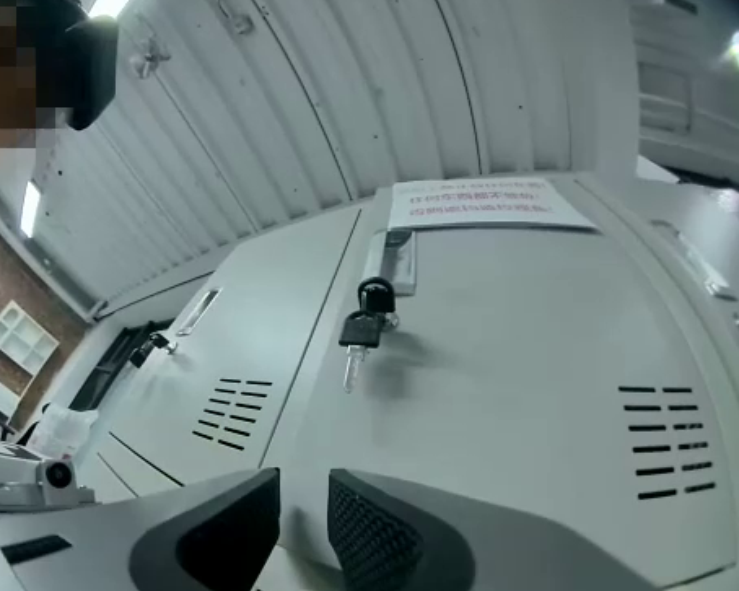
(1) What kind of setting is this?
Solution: It is an indoor room with light-coloured cabinets under a pale, ribbed ceiling.
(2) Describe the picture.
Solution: A gripper with dark-tipped jaws points toward light-coloured cabinet doors that have vents, handles and keys in their locks, with a sheet of paper with red writing at the top of one door.
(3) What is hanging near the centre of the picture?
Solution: It is a pair of keys with black heads, one of them in a cabinet lock.
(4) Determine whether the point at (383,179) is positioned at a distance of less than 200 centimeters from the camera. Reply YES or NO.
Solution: YES
